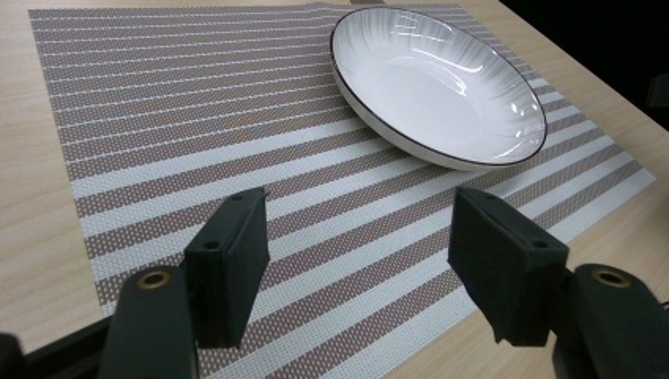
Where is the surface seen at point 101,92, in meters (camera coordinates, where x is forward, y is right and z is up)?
(0.208, -0.142, 0.060)

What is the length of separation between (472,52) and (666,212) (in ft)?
0.735

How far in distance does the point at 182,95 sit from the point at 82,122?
58mm

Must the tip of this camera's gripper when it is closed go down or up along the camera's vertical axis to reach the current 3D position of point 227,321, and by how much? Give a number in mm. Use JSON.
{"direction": "down", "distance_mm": 20}

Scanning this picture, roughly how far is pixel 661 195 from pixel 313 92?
0.336 meters

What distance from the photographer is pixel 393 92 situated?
0.286 m

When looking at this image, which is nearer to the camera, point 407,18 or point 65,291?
point 65,291

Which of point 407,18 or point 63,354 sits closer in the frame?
point 63,354

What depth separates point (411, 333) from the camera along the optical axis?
17.3 cm

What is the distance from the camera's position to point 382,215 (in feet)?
0.695

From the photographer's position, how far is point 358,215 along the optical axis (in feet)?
0.679

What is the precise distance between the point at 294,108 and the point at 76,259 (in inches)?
6.18

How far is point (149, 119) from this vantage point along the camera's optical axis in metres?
0.206

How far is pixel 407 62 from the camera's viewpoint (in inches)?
12.35

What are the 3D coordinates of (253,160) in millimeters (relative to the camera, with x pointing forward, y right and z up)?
(210, -50, 18)

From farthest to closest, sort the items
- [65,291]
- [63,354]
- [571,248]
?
[571,248] → [65,291] → [63,354]

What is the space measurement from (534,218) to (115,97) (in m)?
0.293

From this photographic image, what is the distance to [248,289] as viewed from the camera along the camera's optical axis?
84 millimetres

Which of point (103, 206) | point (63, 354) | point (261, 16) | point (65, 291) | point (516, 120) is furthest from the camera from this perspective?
point (261, 16)

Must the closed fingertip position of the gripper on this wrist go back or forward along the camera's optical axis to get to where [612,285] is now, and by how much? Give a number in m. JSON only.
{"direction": "back", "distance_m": 0.052}

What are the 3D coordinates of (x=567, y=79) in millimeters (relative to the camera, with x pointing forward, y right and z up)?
(410, 280, 133)

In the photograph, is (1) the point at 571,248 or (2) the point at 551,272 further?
(1) the point at 571,248

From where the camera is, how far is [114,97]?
208mm

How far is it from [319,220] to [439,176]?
102 millimetres

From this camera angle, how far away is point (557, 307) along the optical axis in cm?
6.7

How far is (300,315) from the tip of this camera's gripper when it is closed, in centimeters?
7.7

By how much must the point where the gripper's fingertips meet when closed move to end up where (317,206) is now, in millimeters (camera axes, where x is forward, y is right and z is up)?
(90, -19, -2)
